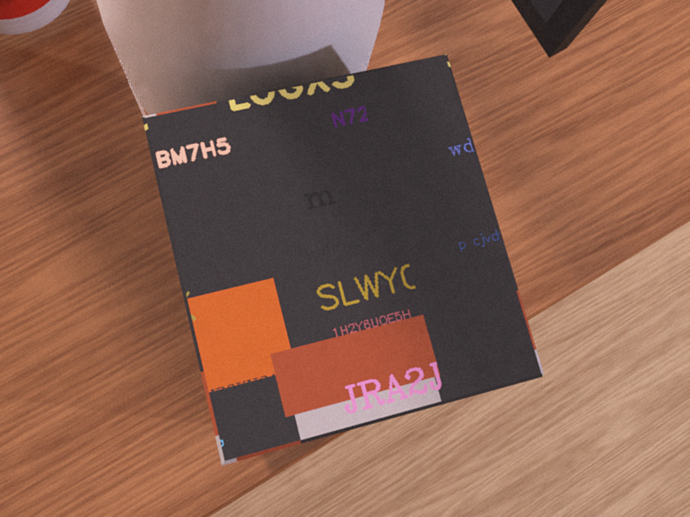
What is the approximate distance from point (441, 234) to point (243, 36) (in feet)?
0.208

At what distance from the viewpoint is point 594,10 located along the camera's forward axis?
24.7 centimetres

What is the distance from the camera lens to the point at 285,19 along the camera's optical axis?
168 millimetres

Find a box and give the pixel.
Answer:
(337, 255)

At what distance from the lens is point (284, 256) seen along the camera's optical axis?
0.531 ft

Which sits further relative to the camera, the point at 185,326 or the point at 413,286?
the point at 185,326

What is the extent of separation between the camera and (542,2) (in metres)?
0.260

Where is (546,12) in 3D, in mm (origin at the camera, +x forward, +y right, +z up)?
(262, 71, 87)

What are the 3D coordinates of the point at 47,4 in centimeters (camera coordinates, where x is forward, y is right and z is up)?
(37.1, -14.8, 12.6)

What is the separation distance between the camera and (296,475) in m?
1.178

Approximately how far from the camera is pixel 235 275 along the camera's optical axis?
6.30 inches

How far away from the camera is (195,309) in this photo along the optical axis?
0.158 metres

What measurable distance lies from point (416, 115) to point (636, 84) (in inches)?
11.29

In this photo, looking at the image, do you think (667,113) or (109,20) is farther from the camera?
(667,113)

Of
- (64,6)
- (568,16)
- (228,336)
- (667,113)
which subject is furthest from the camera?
(667,113)

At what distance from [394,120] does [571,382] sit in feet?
3.828

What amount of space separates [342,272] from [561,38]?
150mm

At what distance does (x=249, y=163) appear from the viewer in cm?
16.5
